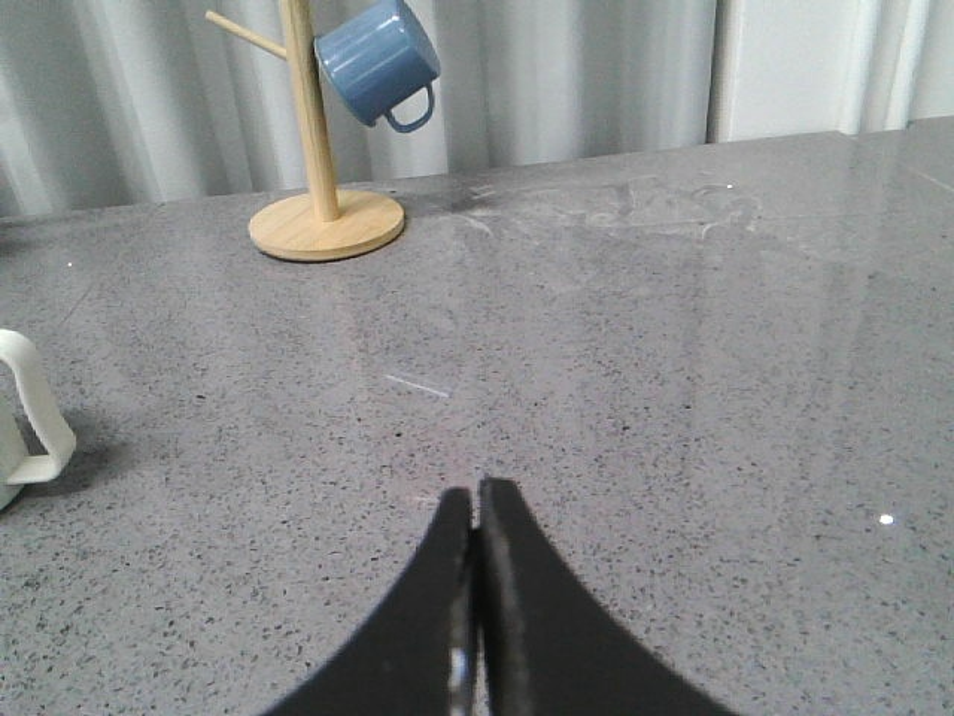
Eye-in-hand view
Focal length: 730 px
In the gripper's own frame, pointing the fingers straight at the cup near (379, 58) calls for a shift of 0.065 m left and 0.076 m up.
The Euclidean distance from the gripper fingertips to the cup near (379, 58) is 0.449 m.
